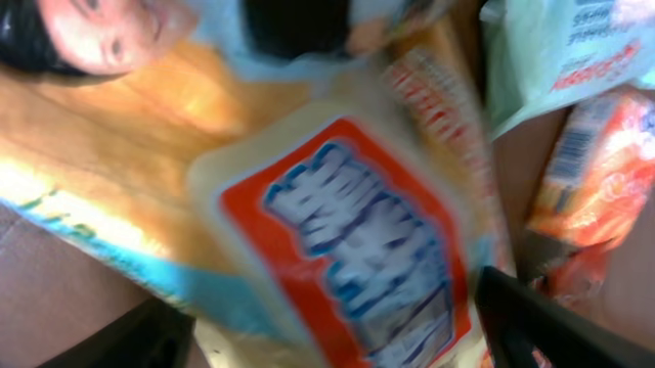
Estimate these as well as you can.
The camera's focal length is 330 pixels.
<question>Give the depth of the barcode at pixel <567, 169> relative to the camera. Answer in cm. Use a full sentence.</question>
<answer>The estimated depth of the barcode at pixel <567, 169> from the camera is 16.2cm.</answer>
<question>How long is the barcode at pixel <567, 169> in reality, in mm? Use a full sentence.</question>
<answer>Physically, the barcode at pixel <567, 169> is about 24mm in length.</answer>
